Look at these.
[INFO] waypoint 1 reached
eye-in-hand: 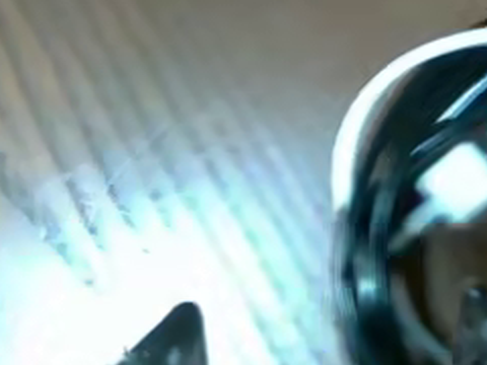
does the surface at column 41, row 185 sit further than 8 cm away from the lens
yep
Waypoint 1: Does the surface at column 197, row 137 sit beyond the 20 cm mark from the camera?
nope
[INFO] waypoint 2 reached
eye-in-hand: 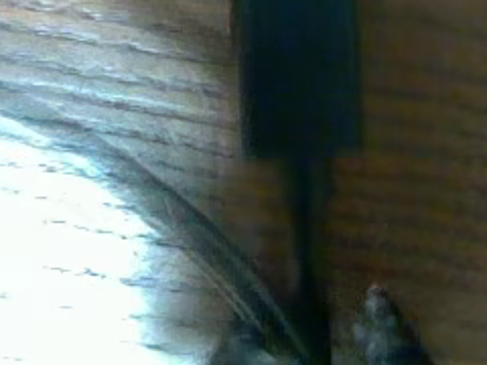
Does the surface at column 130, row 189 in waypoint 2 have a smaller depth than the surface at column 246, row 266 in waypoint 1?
yep
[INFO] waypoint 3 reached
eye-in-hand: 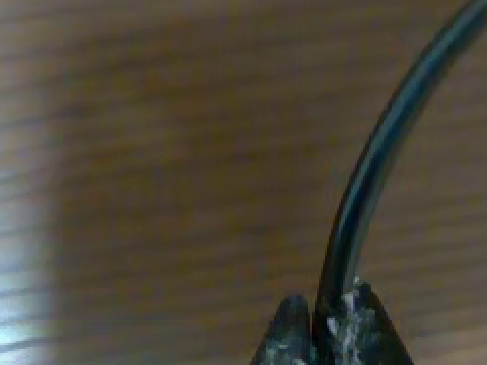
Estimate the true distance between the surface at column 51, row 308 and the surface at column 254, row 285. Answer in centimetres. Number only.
3.2
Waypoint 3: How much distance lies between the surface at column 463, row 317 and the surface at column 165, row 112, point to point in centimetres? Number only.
6.3
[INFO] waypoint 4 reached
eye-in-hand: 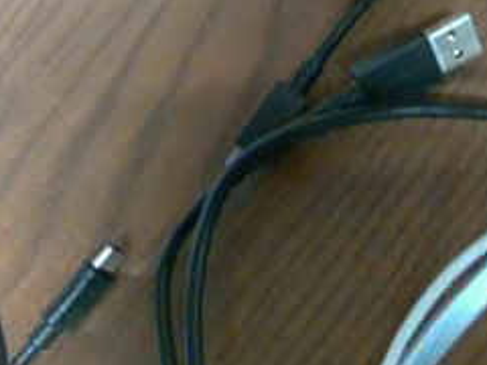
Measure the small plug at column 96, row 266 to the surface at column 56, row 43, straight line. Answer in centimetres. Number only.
8.3
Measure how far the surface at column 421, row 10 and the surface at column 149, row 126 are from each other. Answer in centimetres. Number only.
8.6
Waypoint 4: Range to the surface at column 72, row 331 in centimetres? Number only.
18.8
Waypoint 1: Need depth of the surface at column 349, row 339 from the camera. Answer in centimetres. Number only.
14.8
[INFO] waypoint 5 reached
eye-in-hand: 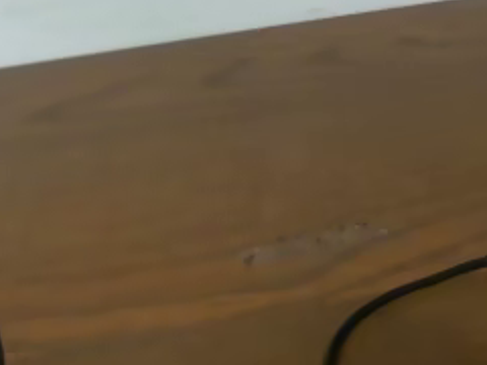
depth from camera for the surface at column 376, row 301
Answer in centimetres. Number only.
32.2
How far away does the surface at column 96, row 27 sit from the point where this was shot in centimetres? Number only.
59.6
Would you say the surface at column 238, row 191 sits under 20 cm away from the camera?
nope
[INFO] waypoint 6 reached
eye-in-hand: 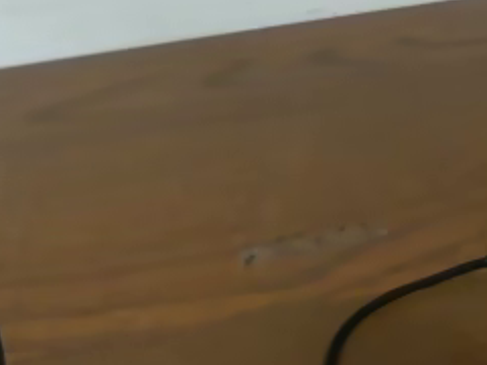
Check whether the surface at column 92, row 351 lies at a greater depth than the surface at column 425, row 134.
nope
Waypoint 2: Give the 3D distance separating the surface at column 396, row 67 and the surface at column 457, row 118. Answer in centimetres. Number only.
1.1
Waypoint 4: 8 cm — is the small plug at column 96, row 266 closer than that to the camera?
nope
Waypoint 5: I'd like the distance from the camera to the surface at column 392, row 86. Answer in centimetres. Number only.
49.5
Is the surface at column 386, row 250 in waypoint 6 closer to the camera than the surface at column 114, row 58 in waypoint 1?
nope
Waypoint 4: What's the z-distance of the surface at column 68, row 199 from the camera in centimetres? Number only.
20.2
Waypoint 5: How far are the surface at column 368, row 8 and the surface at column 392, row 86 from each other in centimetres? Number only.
14.3
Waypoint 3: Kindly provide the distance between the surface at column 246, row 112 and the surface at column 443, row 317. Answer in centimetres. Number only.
5.0
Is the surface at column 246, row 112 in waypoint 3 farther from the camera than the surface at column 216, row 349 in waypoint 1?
nope
